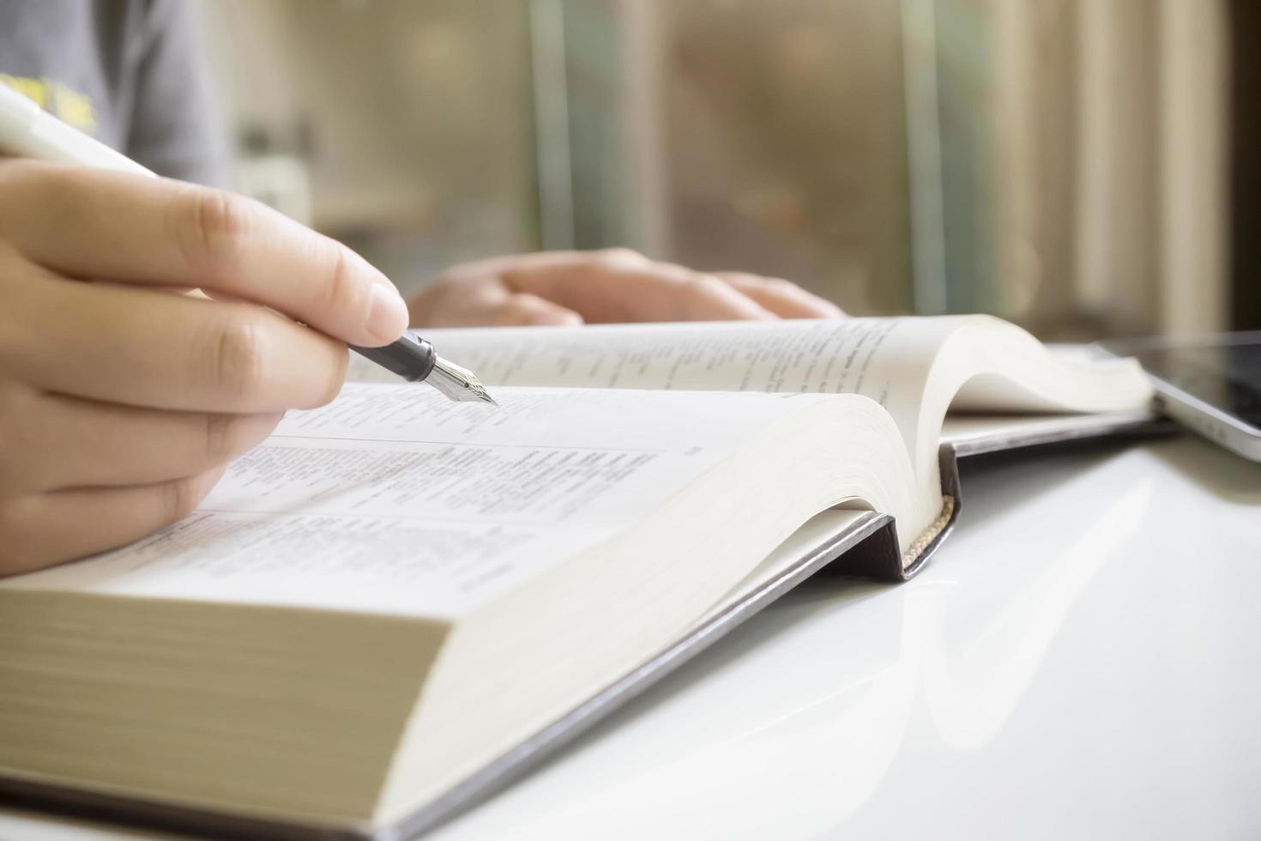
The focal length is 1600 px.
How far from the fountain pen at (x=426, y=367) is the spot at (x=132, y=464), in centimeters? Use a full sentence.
The spot at (x=132, y=464) and the fountain pen at (x=426, y=367) sit about 6.8 cm from each other.
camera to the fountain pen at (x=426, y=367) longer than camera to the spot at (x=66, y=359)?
yep
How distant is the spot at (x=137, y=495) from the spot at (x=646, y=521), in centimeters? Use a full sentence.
The distance from the spot at (x=646, y=521) to the spot at (x=137, y=495) is 10.2 cm.
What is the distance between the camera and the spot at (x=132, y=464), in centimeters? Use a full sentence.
The distance between the lens and the spot at (x=132, y=464) is 30.9 cm.
